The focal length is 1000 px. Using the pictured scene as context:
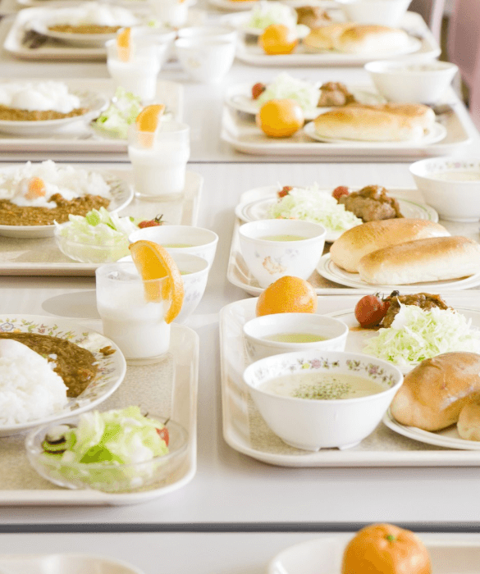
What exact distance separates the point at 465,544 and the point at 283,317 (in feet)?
1.22

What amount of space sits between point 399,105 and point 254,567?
1340mm

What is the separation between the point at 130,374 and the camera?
1.20 meters

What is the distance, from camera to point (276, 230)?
1459 mm

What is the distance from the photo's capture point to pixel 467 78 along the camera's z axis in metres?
3.31

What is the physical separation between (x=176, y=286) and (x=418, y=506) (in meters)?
0.39

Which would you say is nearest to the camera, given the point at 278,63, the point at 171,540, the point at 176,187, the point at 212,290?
the point at 171,540

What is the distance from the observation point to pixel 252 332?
3.76 feet

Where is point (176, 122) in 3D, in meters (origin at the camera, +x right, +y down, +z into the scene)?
(-0.12, -0.32, 1.92)

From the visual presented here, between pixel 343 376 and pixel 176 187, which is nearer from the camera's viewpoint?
pixel 343 376

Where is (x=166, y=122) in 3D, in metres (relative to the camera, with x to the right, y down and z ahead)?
(-0.14, -0.32, 1.94)

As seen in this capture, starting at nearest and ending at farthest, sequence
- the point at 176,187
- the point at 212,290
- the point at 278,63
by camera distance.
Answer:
1. the point at 212,290
2. the point at 176,187
3. the point at 278,63

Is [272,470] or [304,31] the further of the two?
[304,31]

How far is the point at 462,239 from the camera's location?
1.46 meters

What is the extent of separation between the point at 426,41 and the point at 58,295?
1.70m

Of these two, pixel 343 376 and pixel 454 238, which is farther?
pixel 454 238

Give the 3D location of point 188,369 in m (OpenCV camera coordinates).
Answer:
(-0.06, 0.10, 1.20)

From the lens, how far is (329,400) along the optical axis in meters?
1.00

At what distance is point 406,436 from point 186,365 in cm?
29

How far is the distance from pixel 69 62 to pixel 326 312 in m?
1.52

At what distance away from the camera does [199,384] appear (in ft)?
3.92

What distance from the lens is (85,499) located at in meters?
0.94

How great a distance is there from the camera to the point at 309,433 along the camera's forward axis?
101cm
